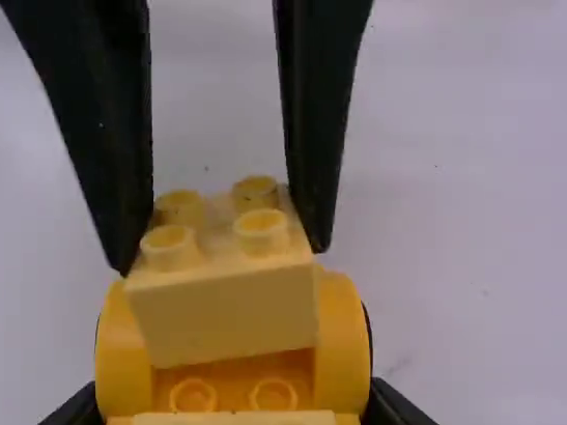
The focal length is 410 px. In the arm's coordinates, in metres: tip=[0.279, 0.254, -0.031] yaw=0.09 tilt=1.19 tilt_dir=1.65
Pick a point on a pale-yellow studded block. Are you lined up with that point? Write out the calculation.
Pale-yellow studded block: at (224, 315)
Spot straight below the gripper: (240, 402)
Offset right in the picture ≈ -0.004 m
Offset up in the picture ≈ 0.001 m
Picture right, in the arm's axes = (cos(yaw), sin(yaw)) = (cos(0.09), sin(0.09)) = (0.996, 0.090)
Picture up, in the arm's axes = (-sin(yaw), cos(yaw)) = (-0.090, 0.996)
Move = offset right · picture right + offset up · picture up = -0.004 · (0.996, 0.090) + 0.001 · (-0.090, 0.996) = (-0.004, 0.001) m
Goal = tip + move = (0.279, 0.254) + (-0.004, 0.001) = (0.275, 0.255) m
Distance to move = √((-0.004)² + 0.001²) = 0.004 m
Lined up (within 0.02 m)? 0.004 < 0.02, so yes
